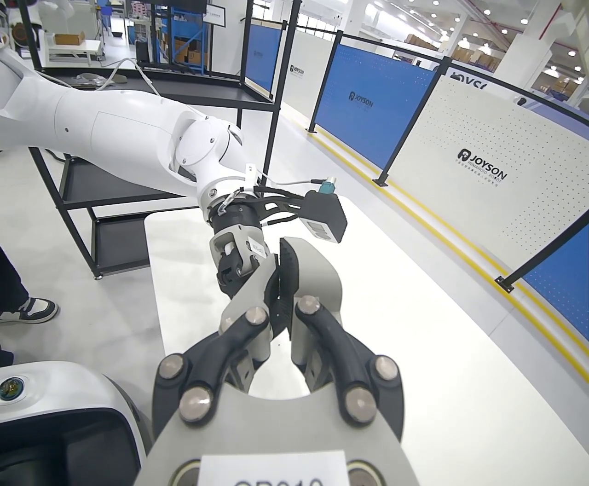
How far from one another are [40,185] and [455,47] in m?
4.24

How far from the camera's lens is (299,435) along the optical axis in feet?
0.17

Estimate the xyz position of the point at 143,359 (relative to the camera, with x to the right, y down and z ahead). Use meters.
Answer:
(-0.448, 0.382, 0.702)

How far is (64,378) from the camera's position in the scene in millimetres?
427

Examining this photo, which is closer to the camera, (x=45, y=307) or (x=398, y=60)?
(x=45, y=307)

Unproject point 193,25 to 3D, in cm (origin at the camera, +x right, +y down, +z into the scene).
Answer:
(-88.0, -207.0, 203.6)

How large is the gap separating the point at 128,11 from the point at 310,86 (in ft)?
7.10

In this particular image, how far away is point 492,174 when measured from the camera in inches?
52.31

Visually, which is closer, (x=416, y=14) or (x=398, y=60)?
(x=398, y=60)

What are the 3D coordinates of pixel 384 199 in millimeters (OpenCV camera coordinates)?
(835, -334, 1874)

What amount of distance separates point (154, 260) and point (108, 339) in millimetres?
557

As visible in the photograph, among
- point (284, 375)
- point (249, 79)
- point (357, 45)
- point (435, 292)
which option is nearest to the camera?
point (284, 375)

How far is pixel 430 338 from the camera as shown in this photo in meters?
0.42

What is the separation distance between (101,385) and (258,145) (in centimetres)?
189.2

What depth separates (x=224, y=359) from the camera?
0.07 meters

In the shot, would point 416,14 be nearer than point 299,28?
No

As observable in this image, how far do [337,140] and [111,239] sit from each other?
2.04 metres

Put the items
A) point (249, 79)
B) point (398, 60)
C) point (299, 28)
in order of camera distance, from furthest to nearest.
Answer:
point (249, 79) → point (299, 28) → point (398, 60)

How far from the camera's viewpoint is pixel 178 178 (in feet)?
0.87

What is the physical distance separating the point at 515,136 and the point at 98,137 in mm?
1883

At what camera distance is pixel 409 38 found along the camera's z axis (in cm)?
279.0

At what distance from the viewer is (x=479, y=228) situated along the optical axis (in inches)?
58.16

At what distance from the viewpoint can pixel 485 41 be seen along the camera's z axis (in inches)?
97.45
